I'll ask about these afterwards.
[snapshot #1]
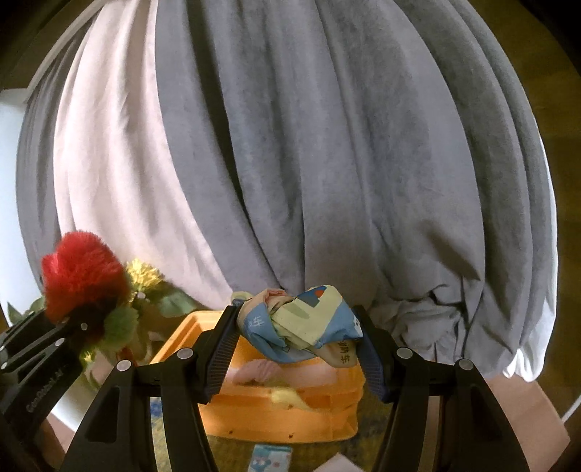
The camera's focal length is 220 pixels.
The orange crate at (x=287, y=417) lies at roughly two hundred thirty-four millimetres from the camera.
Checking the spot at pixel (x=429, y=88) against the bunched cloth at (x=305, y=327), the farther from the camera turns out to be the spot at pixel (x=429, y=88).
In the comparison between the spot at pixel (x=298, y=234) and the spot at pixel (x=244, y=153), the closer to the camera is the spot at pixel (x=244, y=153).
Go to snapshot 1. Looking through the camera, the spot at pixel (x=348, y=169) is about three hundred nine millimetres away.
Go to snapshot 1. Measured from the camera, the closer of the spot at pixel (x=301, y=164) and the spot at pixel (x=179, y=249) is the spot at pixel (x=301, y=164).
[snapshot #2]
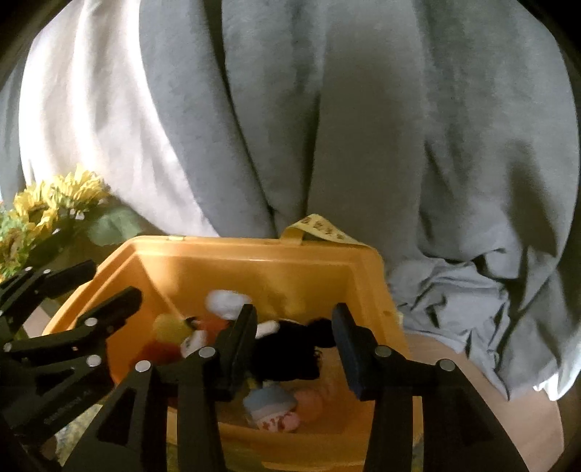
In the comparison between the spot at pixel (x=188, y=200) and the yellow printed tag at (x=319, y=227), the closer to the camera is the yellow printed tag at (x=319, y=227).
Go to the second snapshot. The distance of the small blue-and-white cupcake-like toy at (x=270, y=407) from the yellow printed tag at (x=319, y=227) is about one hundred fifty-seven millimetres.
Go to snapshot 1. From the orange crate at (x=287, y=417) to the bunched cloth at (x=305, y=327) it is two hundred forty millimetres.
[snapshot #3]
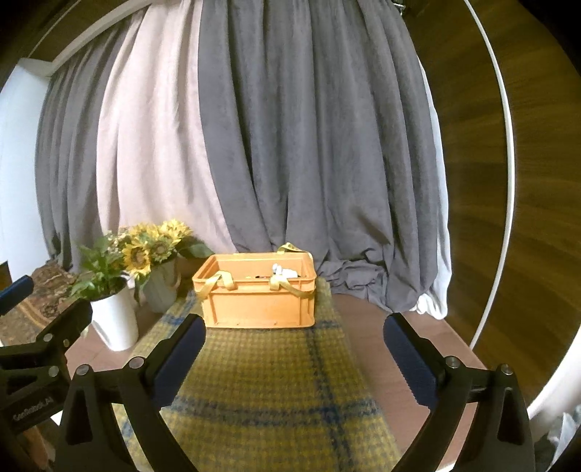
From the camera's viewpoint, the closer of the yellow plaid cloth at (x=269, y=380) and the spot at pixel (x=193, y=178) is the yellow plaid cloth at (x=269, y=380).
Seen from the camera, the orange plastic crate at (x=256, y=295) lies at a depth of five hundred six millimetres.
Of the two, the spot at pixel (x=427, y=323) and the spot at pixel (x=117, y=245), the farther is the spot at pixel (x=427, y=323).
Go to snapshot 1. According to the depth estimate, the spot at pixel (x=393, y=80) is two hundred thirty-two millimetres from the camera.
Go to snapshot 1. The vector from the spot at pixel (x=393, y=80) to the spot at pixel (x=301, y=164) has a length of two hundred one millimetres.
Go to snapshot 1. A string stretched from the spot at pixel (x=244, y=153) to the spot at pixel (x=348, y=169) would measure one hundred sixty-three millimetres.
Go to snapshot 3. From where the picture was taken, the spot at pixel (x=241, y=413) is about two hundred ninety-five millimetres away.
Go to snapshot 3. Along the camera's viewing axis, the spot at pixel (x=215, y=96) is five hundred thirty-two millimetres out.
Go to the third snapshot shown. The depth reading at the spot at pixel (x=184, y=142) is five hundred ninety millimetres.
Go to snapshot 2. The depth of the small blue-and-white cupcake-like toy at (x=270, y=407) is one hundred twenty-nine millimetres.
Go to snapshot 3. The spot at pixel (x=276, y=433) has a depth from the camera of two hundred sixty-two millimetres.
